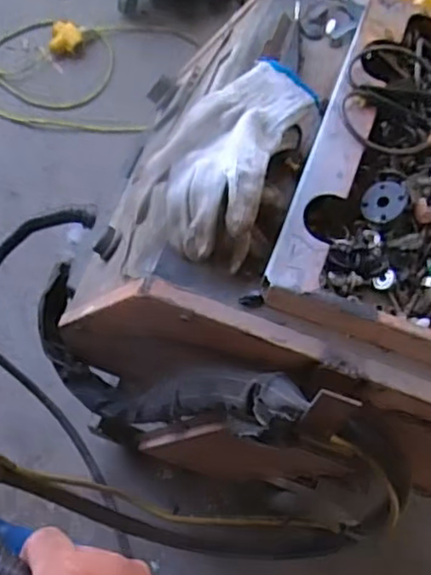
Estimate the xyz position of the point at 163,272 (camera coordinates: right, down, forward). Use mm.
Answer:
(-44, -12, 542)

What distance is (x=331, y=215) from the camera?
55.3cm

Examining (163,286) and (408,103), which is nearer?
(163,286)

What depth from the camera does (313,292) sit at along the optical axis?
19.74 inches

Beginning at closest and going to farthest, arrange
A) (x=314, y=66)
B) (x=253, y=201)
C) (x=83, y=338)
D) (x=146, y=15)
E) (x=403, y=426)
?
(x=253, y=201) → (x=403, y=426) → (x=314, y=66) → (x=83, y=338) → (x=146, y=15)

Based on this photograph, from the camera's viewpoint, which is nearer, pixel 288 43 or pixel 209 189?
pixel 209 189

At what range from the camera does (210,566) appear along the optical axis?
1.207m

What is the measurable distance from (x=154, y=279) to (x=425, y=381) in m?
0.232

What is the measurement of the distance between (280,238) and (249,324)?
7.4cm

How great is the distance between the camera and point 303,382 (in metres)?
0.539

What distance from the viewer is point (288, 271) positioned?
50.8cm

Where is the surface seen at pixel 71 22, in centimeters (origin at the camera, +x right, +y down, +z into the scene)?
(-38.2, -68.5, 174.1)

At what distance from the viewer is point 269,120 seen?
21.77 inches

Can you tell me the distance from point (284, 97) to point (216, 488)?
2.939ft

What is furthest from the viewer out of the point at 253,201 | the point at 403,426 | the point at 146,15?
the point at 146,15

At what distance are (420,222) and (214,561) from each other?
2.970 ft

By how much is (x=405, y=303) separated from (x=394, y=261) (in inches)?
1.42

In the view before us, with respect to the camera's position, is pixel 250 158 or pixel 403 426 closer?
pixel 250 158

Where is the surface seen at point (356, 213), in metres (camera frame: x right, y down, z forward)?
(0.118, -0.060, 0.554)

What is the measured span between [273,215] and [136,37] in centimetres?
134.4

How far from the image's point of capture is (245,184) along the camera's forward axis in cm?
49.4

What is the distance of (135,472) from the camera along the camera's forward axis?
1252 millimetres

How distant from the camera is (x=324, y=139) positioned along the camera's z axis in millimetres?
559
